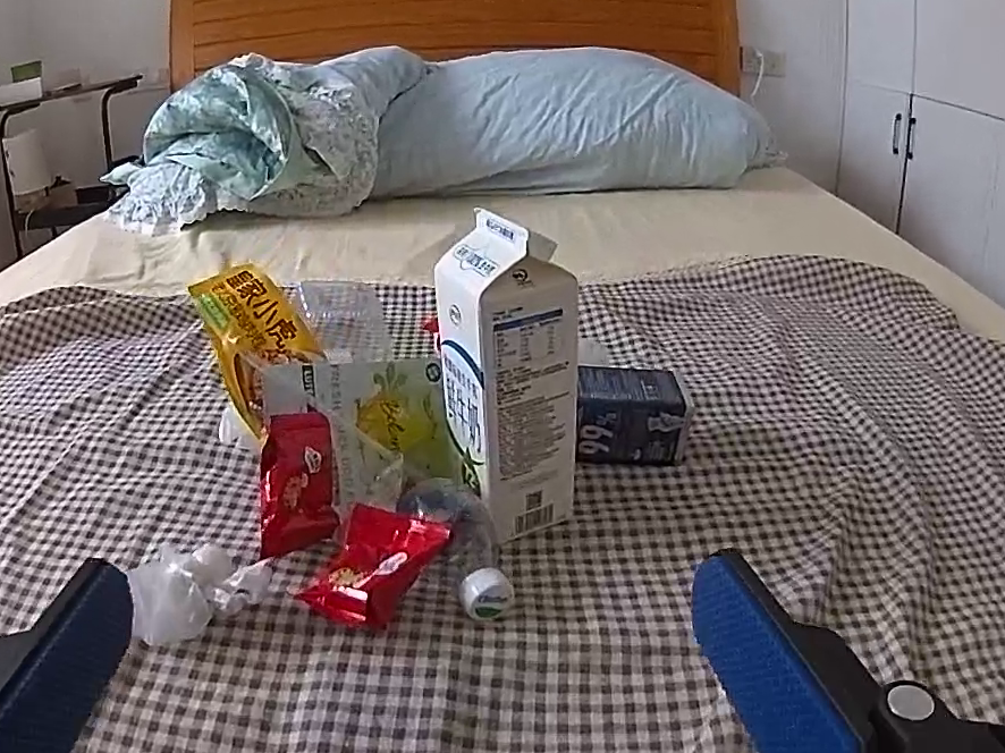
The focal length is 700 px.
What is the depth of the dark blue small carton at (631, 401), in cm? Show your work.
Real span ≈ 8.2 cm
Endpoints: (629, 465), (633, 367)
Span in the image = sqrt((633 - 629)^2 + (465 - 367)^2) = 98 px
Distance from the camera = focal length * real span / span in the image = 700 * 8.2 / 98 = 58.6 cm
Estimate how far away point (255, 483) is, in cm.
55.3
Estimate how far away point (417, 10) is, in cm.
184.1
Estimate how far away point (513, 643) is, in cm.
38.5
